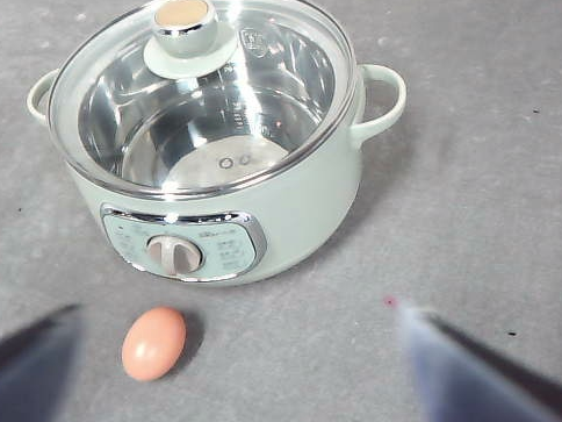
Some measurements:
Query: Suppose the robot's fingers can barely span the egg @ (x=153, y=343). Would they span the pot @ (x=222, y=212)?
Result: no
Query: If you moved each item into the custom-cut foam slot meant for the other, which would drop in easily, the pot @ (x=222, y=212) or the egg @ (x=153, y=343)?
Result: the egg
